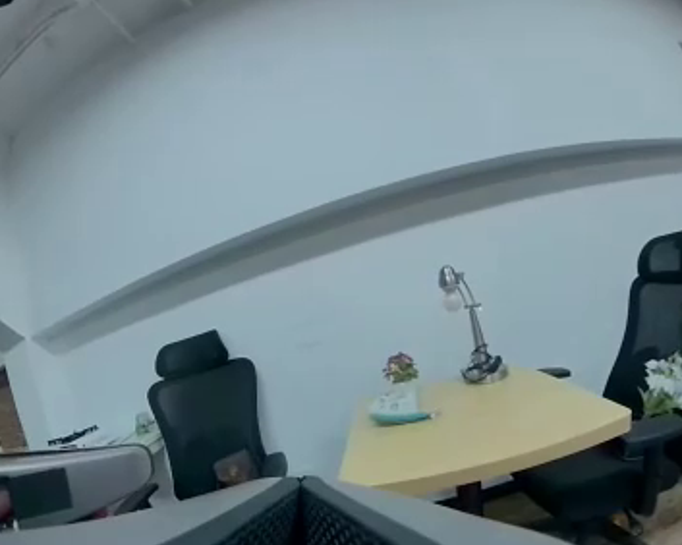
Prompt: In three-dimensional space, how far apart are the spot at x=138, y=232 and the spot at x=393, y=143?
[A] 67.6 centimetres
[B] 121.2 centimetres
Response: B

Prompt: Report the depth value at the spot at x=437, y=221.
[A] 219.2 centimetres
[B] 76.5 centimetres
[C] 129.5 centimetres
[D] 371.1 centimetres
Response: C

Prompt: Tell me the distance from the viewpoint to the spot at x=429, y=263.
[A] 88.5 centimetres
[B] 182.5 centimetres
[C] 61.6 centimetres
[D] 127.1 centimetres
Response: D

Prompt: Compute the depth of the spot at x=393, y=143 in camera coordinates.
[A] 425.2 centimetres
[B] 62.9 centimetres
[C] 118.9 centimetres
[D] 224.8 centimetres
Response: C

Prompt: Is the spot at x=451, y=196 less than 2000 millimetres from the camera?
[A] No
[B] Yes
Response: B

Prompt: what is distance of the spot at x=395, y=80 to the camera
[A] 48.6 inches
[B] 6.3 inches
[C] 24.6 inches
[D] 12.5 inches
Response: A

